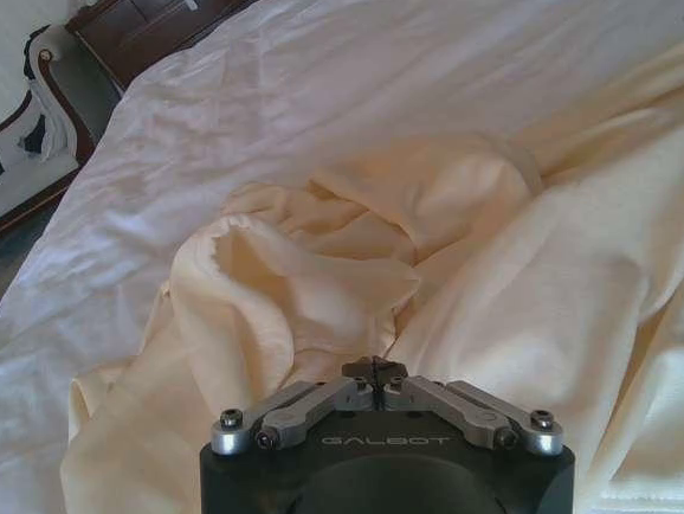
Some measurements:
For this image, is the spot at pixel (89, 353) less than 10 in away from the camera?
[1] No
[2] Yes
1
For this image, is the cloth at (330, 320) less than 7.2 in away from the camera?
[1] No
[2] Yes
1
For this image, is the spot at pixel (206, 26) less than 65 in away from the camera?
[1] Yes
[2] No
2
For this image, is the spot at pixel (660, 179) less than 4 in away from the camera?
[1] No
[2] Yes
1
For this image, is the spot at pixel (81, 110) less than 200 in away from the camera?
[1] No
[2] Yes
2
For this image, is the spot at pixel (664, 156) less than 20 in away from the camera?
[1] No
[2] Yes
2
